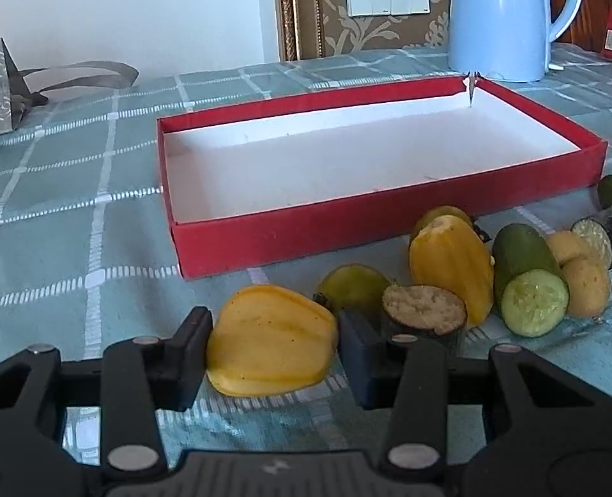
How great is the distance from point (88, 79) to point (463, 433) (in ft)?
2.12

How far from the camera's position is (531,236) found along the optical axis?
0.22m

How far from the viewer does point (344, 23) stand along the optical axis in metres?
0.78

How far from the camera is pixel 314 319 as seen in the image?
14.0 centimetres

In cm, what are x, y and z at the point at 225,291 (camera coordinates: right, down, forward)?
(-4.1, 2.2, 24.2)

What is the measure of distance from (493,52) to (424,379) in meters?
0.61

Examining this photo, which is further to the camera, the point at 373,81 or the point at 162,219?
the point at 373,81

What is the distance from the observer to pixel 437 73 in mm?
606

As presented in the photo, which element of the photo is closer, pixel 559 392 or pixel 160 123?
pixel 559 392

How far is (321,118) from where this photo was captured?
0.42m

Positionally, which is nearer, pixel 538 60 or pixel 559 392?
pixel 559 392

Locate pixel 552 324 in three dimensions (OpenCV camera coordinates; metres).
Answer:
(0.111, 0.036, 0.194)

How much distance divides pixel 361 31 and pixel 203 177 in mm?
588

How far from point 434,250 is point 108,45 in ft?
2.48

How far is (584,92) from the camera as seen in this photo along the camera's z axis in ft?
1.75

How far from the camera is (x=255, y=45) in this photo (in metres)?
0.83

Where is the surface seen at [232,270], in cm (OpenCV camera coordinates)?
(-3.9, 1.2, 25.3)

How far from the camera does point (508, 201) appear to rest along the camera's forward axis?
29.5 cm

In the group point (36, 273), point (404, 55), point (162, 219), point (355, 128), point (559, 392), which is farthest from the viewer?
point (404, 55)

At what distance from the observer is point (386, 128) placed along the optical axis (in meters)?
0.42

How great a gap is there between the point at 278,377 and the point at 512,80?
1.941ft

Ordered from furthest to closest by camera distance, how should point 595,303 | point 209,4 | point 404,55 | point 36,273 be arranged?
point 209,4, point 404,55, point 36,273, point 595,303

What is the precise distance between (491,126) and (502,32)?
0.24 meters
